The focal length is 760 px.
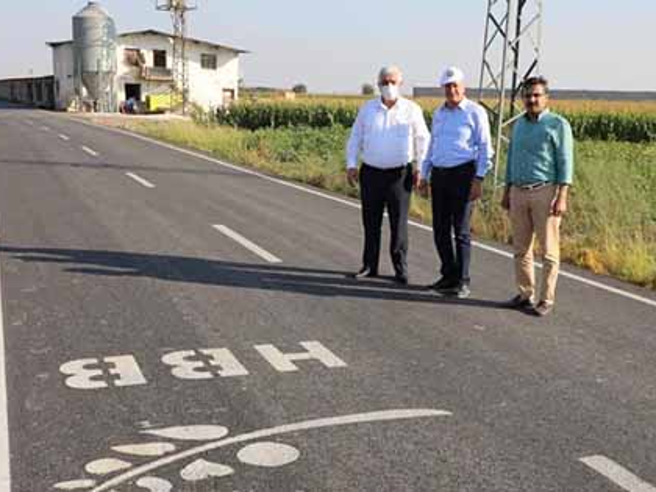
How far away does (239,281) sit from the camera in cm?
675

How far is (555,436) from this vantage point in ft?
12.2

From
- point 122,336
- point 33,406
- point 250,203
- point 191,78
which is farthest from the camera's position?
point 191,78

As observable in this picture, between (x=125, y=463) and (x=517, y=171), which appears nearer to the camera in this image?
(x=125, y=463)

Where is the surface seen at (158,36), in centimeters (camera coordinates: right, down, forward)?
(-1315, -1623, 5882)

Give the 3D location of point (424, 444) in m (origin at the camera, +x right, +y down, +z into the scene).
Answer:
(0.46, 0.94, 3.60)

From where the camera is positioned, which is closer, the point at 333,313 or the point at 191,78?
the point at 333,313

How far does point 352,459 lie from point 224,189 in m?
10.1

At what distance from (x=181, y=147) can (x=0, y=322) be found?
57.9ft

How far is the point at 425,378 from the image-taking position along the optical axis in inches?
177

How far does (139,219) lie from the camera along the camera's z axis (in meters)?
9.86

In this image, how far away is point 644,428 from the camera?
385cm

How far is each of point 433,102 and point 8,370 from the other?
44.7 m

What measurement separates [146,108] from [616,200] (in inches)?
1904

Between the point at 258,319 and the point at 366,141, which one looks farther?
the point at 366,141

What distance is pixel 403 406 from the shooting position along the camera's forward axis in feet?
13.3

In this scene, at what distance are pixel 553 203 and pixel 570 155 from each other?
0.39 meters

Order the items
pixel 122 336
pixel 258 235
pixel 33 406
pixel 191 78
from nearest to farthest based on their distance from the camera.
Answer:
1. pixel 33 406
2. pixel 122 336
3. pixel 258 235
4. pixel 191 78

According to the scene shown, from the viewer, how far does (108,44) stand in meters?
55.7

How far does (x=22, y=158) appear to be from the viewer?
1746 centimetres

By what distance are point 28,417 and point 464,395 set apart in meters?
2.31

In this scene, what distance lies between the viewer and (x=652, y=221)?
11.1m

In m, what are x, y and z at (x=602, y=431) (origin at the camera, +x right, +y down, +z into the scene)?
(1.37, 0.93, 3.79)
